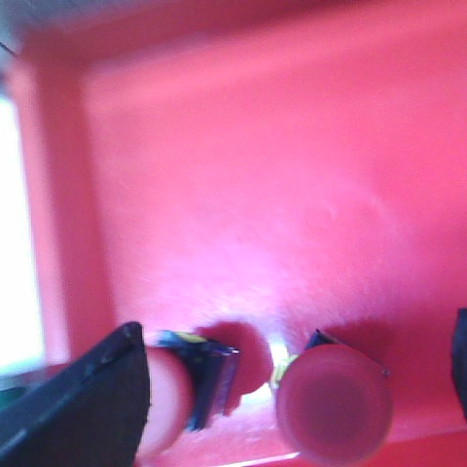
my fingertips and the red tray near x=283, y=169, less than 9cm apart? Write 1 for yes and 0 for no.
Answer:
0
